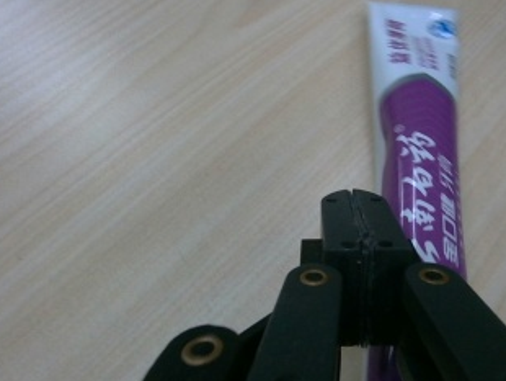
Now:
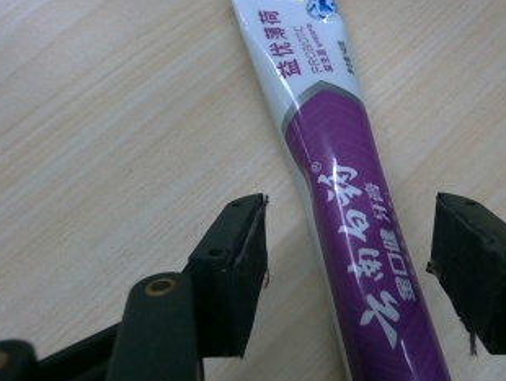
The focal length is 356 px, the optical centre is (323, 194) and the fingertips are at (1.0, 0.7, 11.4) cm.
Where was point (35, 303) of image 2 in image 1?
[120, 298]
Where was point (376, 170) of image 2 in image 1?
[451, 150]
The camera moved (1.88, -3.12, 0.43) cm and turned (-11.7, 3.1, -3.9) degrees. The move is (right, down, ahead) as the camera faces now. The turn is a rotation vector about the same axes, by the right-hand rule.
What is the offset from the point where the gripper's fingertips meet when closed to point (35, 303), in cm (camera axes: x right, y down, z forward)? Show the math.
In image 1: (120, 298)
Lens distortion: small
Without the rotation = (120, 298) rotated by (11.7, -3.1, 3.9) degrees = (97, 210)
Disparity in y = 210 - 303 = -93 px
Pixels from centre = 210 - 194 = 16 px
Depth = (focal length * move down - pixels from centre * move ahead) / disparity = (356 * (-3.12) - 16 * 0.43) / (-93) = (-1110.72 - 6.88) / (-93) = -1117.6 / (-93) = 12.0 cm
Right of the camera ~ -9.9 cm
Down from the camera ~ 3.7 cm
Offset = (right, down, depth) - fingertips = (-9.9, 3.7, 12.0) - (1.0, 0.7, 11.4) = (-10.9, 3.0, 0.6) cm
Between the fingers? no
